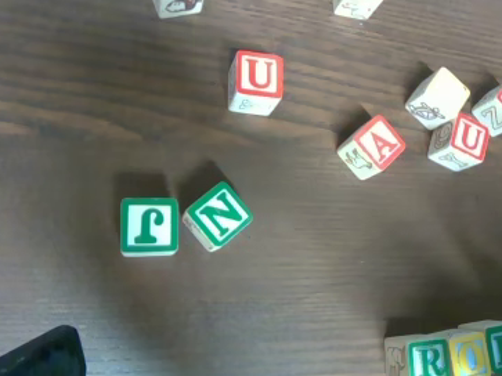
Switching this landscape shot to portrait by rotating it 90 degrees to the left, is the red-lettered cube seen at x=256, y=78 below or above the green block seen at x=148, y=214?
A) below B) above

B) above

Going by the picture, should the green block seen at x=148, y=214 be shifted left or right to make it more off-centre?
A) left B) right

A) left

